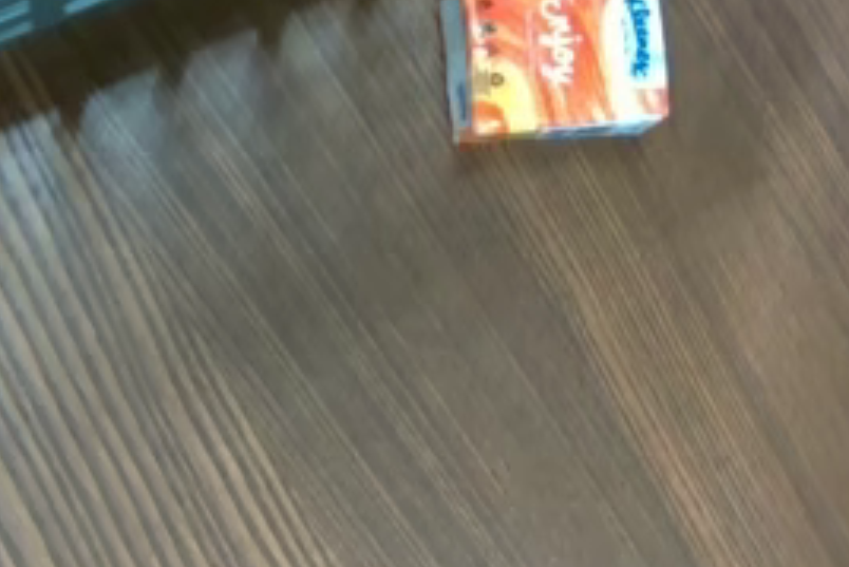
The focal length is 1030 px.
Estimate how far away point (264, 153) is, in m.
0.352
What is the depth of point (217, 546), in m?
0.351
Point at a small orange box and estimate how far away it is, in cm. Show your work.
Position in the image: (552, 36)
Edge pixels: (447, 61), (662, 49)
Span in pixels = √((662 - 447)² + (61 - 49)²) = 215 px
Real span ≈ 7.5 cm
Distance from the camera = focal length · real span / span in pixels = 1030 · 7.5 / 215 = 35.9 cm
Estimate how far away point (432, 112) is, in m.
0.365
